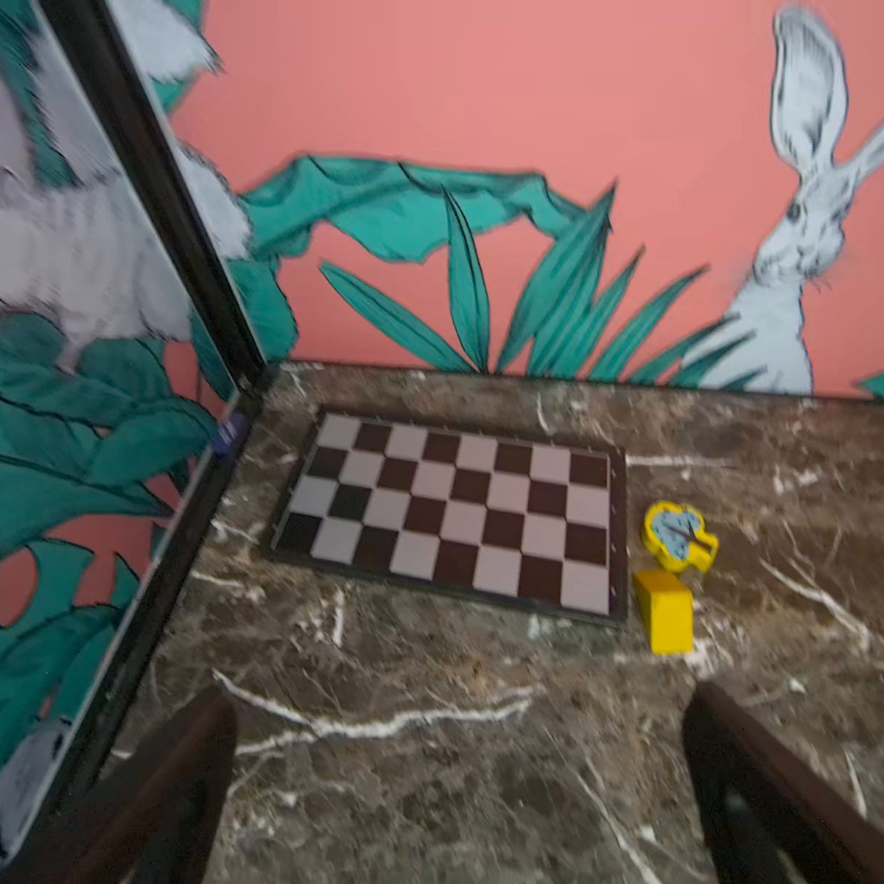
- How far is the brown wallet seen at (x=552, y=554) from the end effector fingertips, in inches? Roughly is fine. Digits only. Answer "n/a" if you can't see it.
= n/a
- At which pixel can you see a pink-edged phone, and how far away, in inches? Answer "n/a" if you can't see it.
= n/a
- From the tips of the fingers, how far forward along the approach axis is the chequered board seen at (x=448, y=512), in inches? Roughly is fine. Digits only. Answer "n/a" if you can't see it.
= 11
- Is a yellow block visible?
= Yes.
